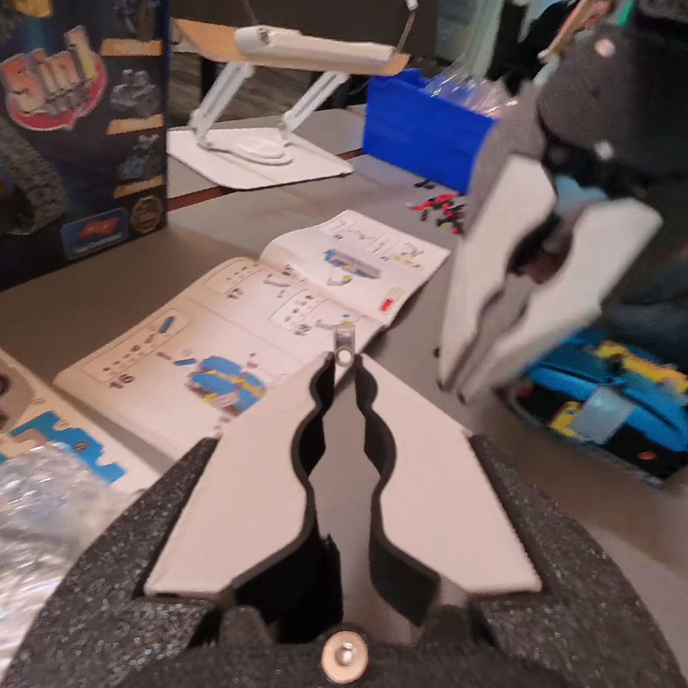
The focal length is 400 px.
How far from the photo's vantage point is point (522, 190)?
0.178 meters

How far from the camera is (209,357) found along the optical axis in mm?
255

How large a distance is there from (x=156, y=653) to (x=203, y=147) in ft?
1.890

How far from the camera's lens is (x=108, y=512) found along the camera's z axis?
0.149 meters

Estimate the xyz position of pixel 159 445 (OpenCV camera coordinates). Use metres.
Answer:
(-0.096, 0.053, 0.205)

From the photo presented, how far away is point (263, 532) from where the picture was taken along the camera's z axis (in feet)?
0.225

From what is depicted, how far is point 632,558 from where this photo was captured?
0.212 metres

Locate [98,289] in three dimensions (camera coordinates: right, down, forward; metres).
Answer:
(-0.171, -0.035, 0.290)

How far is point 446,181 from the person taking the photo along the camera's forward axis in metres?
0.652

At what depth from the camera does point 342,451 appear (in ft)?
0.747

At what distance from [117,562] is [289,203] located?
45.7 centimetres

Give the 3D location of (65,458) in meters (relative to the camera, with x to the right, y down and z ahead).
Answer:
(-0.117, 0.049, 0.166)

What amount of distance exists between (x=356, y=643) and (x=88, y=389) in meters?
0.224

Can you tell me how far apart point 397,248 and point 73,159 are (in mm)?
284

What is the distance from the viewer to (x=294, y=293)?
0.308 m

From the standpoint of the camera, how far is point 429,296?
0.387 meters
